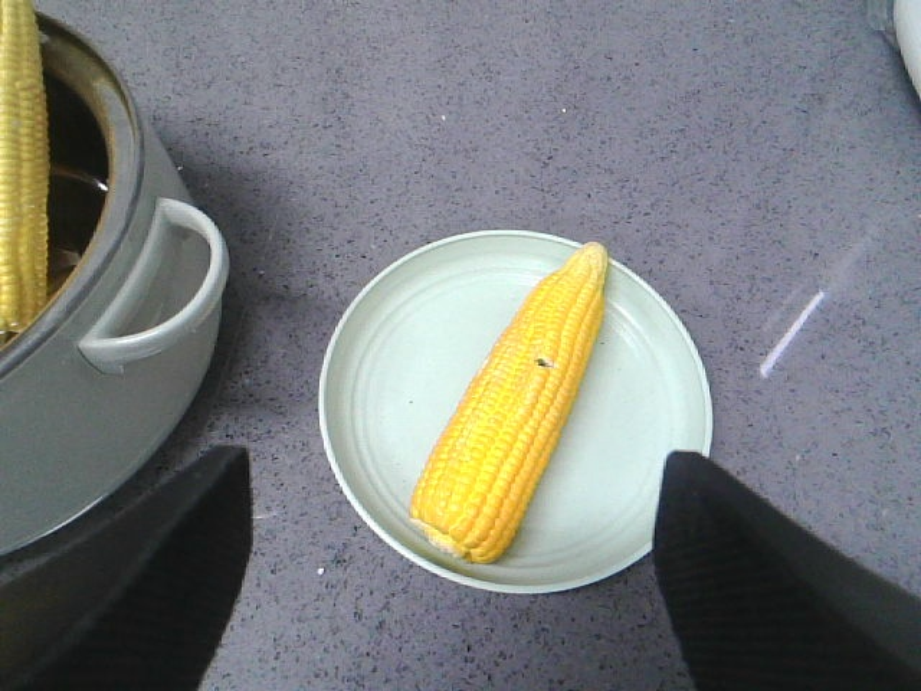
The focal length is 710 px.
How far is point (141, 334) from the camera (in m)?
0.258
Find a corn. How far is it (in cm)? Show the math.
Location: (491, 454)
Edges: (476, 376), (566, 418)
Apparent size = √((566 − 476)² + (418 − 376)²) = 99 px
Real size ≈ 4.7 cm
Depth = focal length × real size / apparent size = 710 × 4.7 / 99 = 33.7 cm
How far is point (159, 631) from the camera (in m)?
0.084
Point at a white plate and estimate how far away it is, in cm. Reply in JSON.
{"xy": [413, 337], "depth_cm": 39.1}
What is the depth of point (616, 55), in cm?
52.9
